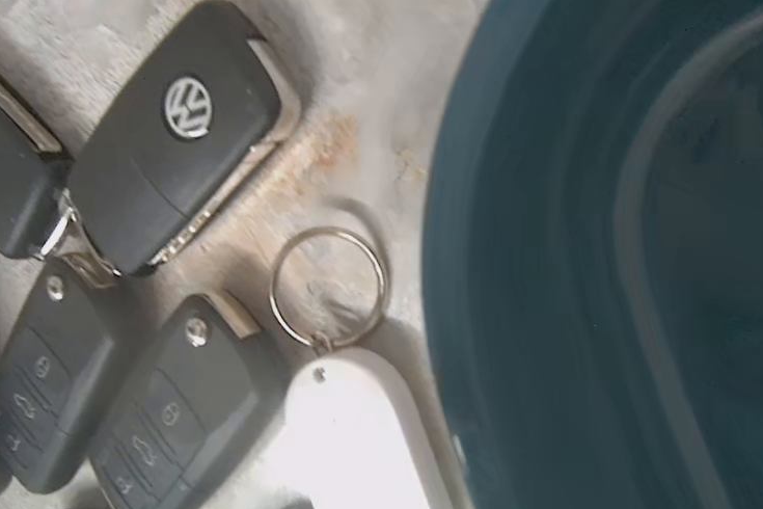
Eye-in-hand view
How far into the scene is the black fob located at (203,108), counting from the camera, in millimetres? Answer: 152 mm
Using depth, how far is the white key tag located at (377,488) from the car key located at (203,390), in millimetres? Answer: 46 mm
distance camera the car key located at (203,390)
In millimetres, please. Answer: 167 mm
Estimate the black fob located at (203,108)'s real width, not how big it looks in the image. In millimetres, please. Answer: 36 mm
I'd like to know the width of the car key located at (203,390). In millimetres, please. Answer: 35 mm
